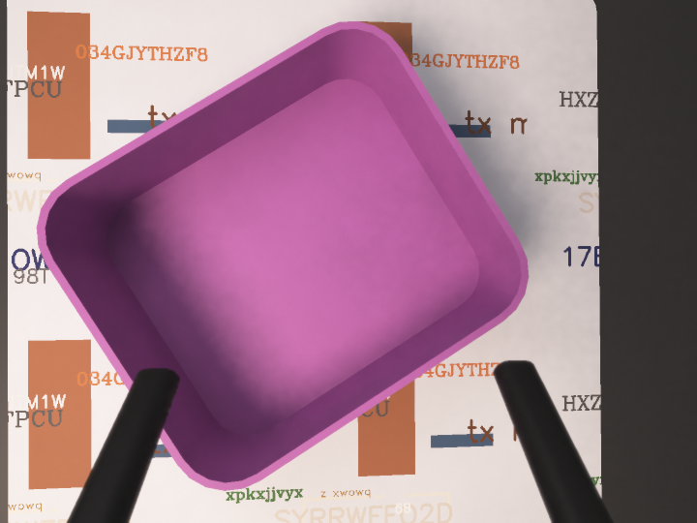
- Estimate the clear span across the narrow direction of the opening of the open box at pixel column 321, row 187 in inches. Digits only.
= 7.7
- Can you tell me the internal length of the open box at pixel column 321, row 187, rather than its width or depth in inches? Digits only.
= 9.1
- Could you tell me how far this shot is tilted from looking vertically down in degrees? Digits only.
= 4
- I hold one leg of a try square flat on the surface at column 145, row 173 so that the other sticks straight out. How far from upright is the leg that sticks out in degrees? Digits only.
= 90
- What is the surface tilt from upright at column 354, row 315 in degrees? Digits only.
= 90
